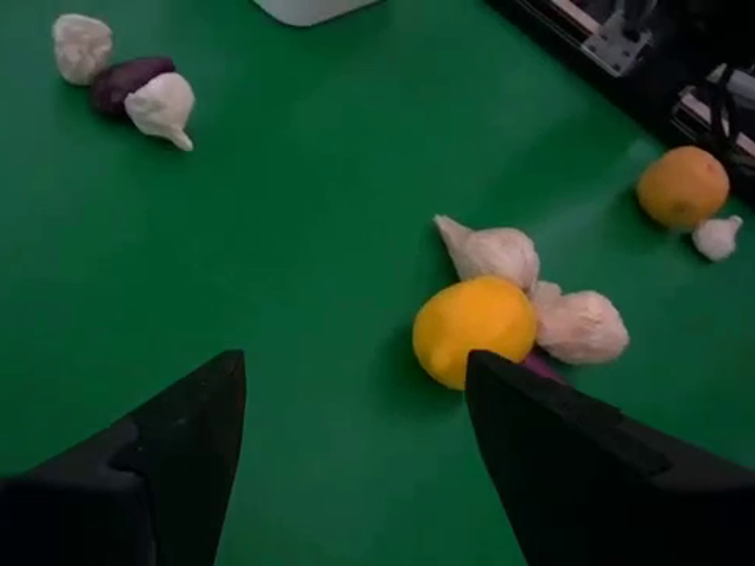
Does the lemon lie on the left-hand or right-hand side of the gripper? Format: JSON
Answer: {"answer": "right"}
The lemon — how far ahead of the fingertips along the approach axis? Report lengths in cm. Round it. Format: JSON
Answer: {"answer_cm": 10}
